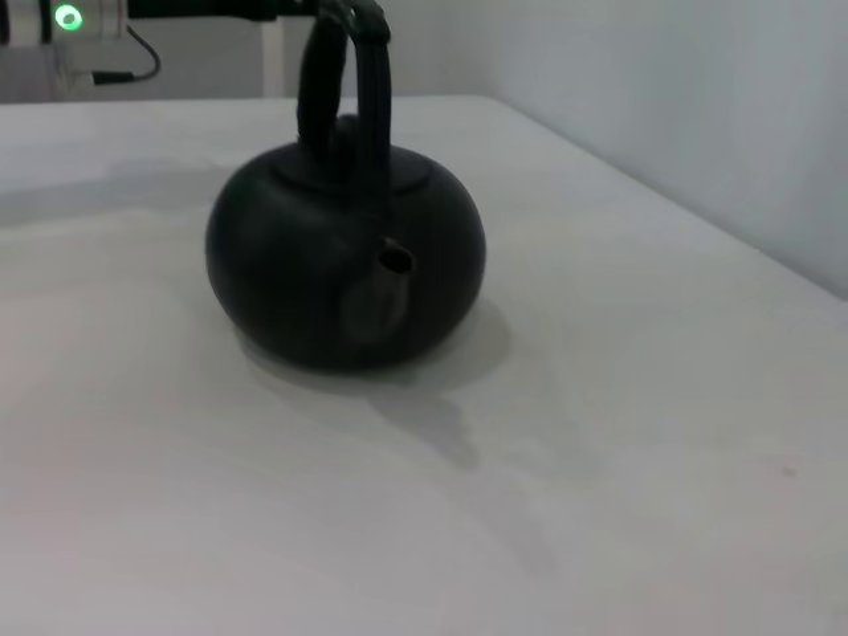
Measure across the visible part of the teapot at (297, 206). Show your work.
Actual size ≈ 10.3 cm
Edges: (206, 250), (411, 152)
Apparent size = √((411 - 206)² + (250 - 152)²) = 227 px
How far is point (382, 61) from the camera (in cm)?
31.7
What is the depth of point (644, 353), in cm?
40.3
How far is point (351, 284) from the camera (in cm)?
31.5
